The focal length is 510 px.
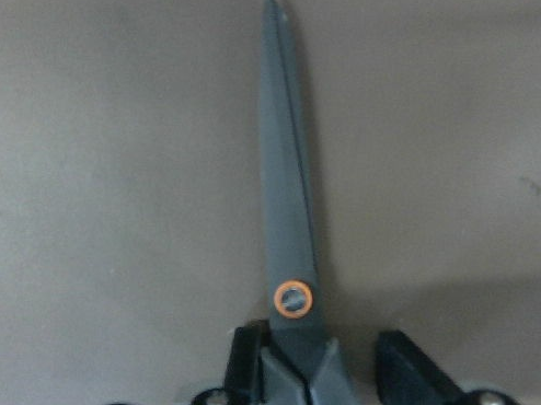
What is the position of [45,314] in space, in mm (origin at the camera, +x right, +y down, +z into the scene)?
(-68, 34, 155)

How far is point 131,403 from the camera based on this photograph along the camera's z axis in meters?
0.154

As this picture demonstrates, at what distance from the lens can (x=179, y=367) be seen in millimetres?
152

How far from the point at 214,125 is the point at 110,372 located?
0.267ft

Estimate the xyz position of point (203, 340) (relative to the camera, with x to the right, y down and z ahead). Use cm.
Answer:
(-2.0, 4.1, 15.0)

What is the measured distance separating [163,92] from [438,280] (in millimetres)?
94

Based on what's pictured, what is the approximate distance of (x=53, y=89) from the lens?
148 mm

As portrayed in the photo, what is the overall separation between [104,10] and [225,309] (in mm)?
92

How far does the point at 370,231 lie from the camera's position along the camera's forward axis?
142 millimetres

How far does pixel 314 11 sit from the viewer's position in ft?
0.453

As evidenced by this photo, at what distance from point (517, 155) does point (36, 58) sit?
0.138 metres

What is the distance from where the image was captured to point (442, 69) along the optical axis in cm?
13.6

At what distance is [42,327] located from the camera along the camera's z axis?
0.155 m

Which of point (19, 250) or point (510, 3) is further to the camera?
point (19, 250)

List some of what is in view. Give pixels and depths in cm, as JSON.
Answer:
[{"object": "scissors", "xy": [289, 204], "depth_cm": 13.7}]

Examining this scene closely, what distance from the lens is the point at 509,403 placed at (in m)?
0.107
